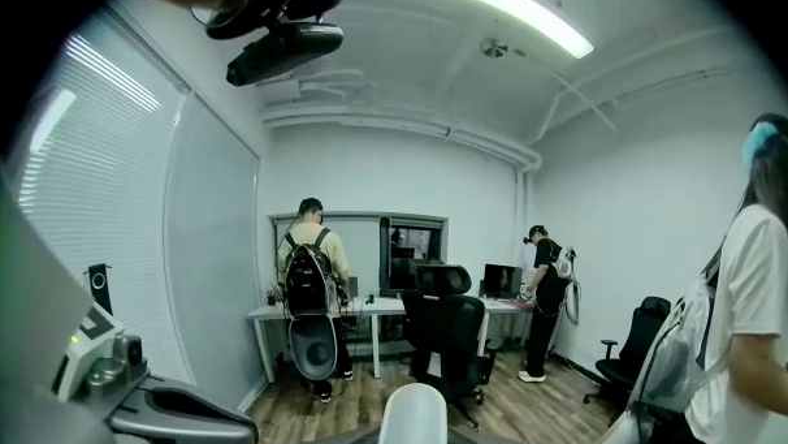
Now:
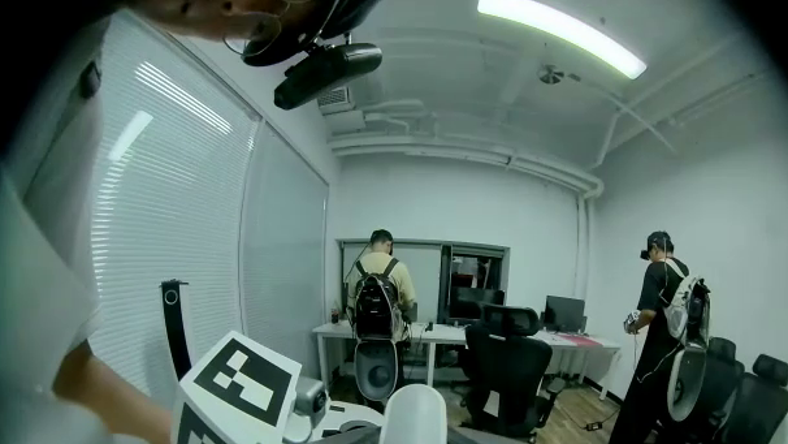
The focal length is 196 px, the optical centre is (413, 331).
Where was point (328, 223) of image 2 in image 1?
[259, 199]
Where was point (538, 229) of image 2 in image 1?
[477, 201]
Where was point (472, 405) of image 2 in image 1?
[417, 370]
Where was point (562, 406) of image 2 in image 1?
[506, 367]
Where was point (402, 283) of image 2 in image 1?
[334, 252]
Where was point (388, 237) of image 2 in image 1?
[318, 206]
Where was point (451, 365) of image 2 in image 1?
[397, 338]
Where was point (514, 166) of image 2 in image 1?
[453, 137]
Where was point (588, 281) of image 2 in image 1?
[525, 250]
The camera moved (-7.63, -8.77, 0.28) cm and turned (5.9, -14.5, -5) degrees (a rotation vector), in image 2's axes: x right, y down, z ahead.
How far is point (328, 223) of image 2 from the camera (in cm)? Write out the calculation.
In image 1: (259, 199)
Lens distortion: too large to triangulate
Estimated depth ≈ 206.2 cm
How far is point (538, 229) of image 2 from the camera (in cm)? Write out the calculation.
In image 1: (477, 201)
Lens distortion: too large to triangulate
Estimated depth ≈ 220.6 cm
